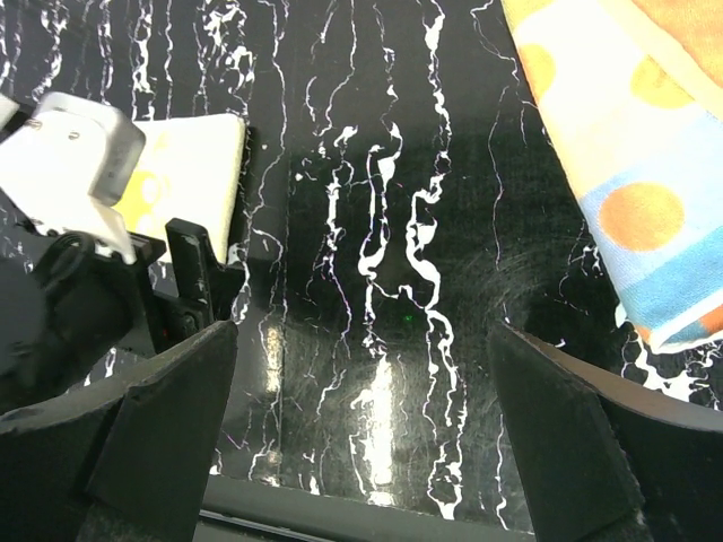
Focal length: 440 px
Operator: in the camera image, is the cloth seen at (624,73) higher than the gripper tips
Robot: yes
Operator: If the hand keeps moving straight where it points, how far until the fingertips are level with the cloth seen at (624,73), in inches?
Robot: 7.5
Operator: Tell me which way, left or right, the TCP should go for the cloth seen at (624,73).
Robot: right
